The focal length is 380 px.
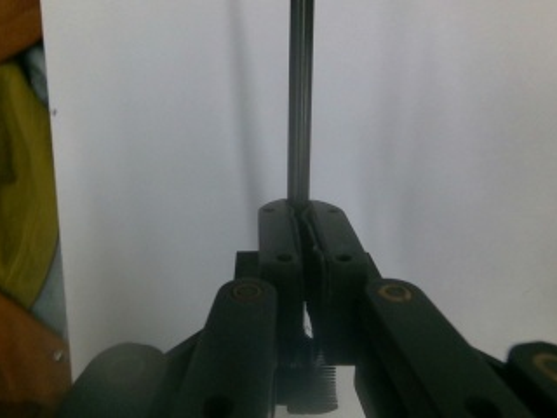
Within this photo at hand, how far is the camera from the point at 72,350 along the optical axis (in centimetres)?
17.3

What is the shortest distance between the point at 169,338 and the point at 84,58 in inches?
5.40

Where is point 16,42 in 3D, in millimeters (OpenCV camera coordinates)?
(-171, -108, 237)

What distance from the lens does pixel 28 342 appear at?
0.23 meters

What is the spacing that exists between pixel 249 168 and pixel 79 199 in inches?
3.21

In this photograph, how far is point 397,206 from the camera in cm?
17.2

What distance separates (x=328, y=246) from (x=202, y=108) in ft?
0.38

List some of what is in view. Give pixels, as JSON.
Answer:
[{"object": "rod", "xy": [300, 105]}]

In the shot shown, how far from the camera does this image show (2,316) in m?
0.22

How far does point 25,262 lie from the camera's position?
22.9 cm

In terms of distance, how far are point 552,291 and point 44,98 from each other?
311 mm

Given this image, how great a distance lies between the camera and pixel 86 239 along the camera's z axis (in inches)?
6.81

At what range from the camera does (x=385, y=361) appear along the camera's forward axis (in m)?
0.06

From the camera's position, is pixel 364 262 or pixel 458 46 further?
pixel 458 46

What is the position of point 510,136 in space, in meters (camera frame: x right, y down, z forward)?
(0.103, -0.032, 0.172)

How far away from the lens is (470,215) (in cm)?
17.2

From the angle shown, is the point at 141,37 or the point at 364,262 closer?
the point at 364,262
